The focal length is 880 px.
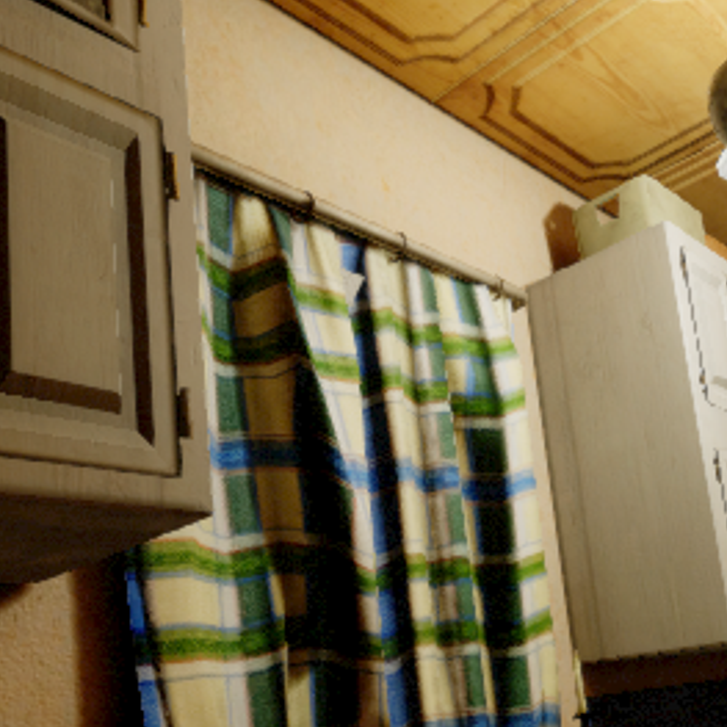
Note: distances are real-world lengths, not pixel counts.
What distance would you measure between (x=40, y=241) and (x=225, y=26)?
1254mm

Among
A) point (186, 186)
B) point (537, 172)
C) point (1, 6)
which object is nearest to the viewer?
point (1, 6)

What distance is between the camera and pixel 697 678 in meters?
2.68

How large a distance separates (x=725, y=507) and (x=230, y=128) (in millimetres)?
1449

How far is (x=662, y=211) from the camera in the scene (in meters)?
2.60

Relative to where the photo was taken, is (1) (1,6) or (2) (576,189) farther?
(2) (576,189)

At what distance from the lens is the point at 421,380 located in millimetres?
2119

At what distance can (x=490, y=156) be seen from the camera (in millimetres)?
2791

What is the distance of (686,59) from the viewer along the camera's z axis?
8.26 ft

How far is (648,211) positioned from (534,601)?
1.20 m

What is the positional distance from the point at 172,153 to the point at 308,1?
47.6 inches

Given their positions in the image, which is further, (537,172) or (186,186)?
(537,172)

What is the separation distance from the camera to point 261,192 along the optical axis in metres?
1.92

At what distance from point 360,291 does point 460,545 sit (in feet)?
2.06

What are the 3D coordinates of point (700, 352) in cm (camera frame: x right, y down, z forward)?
(89, -2, 227)

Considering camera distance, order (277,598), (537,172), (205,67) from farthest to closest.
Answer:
(537,172) → (205,67) → (277,598)

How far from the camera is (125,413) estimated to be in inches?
42.4

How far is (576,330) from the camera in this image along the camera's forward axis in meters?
2.51

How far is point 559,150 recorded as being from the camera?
287 cm

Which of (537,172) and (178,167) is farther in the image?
(537,172)

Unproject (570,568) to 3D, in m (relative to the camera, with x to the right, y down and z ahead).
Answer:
(0.58, 0.57, 2.35)

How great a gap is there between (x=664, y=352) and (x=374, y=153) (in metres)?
0.90

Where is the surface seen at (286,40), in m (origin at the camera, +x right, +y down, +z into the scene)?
(-0.16, -0.73, 2.30)
